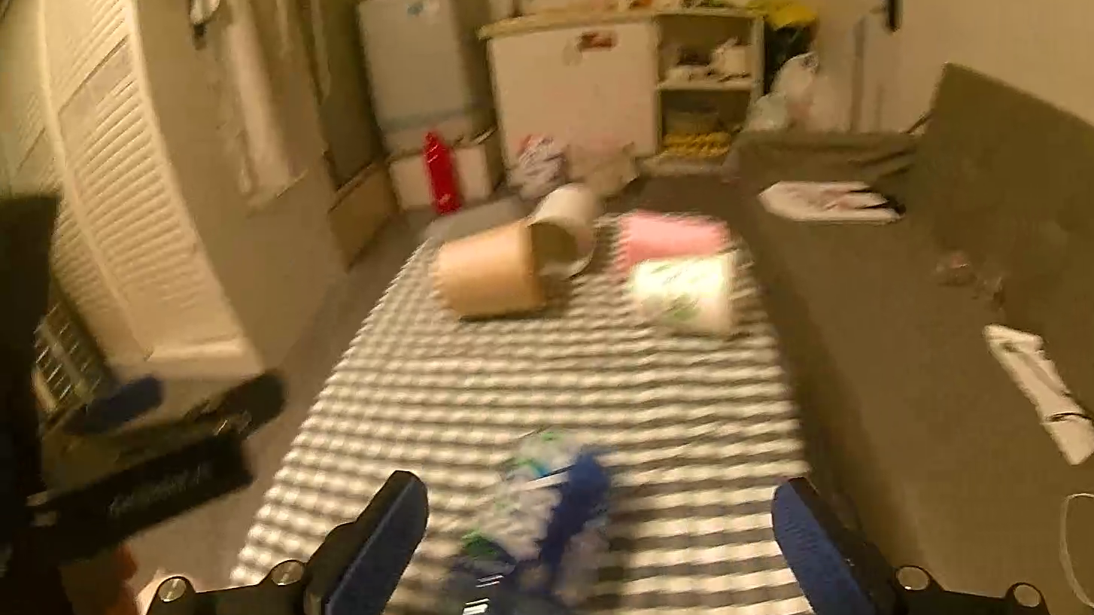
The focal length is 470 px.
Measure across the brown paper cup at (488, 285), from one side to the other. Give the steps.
Real span ~ 7.6 cm
Edge pixels: (476, 235), (495, 315)
Span in the image = sqrt((495 - 476)**2 + (315 - 235)**2) = 82 px
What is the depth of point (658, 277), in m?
0.371
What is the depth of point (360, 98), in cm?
166.5
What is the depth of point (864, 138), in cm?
105.9
